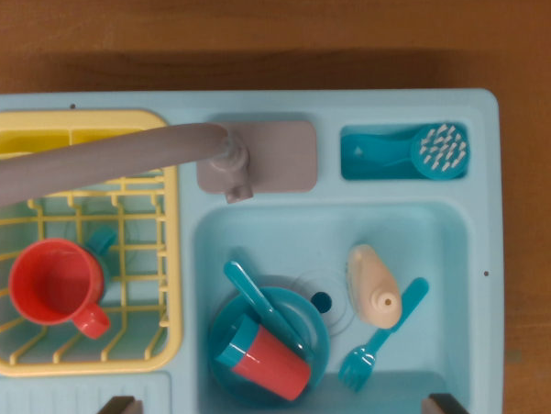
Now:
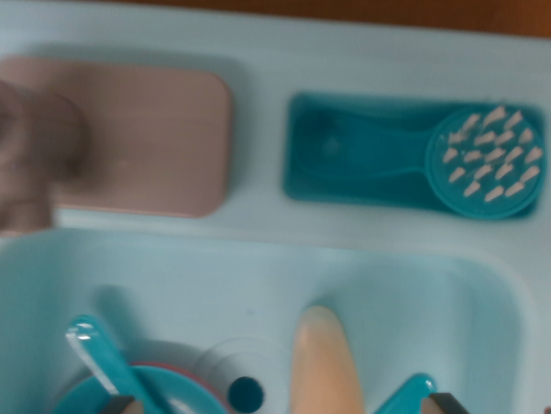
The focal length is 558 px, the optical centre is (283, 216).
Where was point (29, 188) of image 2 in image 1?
[244, 180]
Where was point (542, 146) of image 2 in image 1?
[466, 141]
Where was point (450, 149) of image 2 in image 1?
[422, 147]
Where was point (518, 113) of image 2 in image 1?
[453, 126]
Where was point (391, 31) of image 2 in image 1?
[387, 93]
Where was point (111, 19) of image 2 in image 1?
[253, 101]
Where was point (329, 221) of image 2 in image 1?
[367, 189]
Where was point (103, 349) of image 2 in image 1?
[243, 278]
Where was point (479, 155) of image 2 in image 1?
[437, 148]
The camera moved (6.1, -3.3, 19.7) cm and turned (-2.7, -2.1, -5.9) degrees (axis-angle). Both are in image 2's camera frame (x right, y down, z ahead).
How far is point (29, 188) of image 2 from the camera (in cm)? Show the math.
Match in image 1: (244, 180)
Lens distortion: small
Corrected for the turn = (244, 180) rotated by (2.7, 2.1, 5.9) degrees = (270, 151)
Disparity in x = 270 - 29 = 241 px
Pixels from centre = 270 - 283 = -13 px
Depth = (focal length · move right - pixels from centre · move ahead) / disparity = (558 · 6.1 - (-13) · 19.7) / 241 = (3403.8 - (-256.1)) / 241 = 3659.9 / 241 = 15.2 cm
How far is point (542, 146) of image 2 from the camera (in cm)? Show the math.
Match in image 1: (466, 141)
Lens distortion: small
Corrected for the turn = (466, 141) rotated by (2.7, 2.1, 5.9) degrees = (499, 134)
Disparity in x = 499 - 542 = -43 px
Pixels from centre = 499 - 283 = 216 px
Depth = (focal length · move right - pixels from centre · move ahead) / disparity = (558 · 6.1 - 216 · 19.7) / (-43) = (3403.8 - 4255.2) / (-43) = -851.4 / (-43) = 19.8 cm
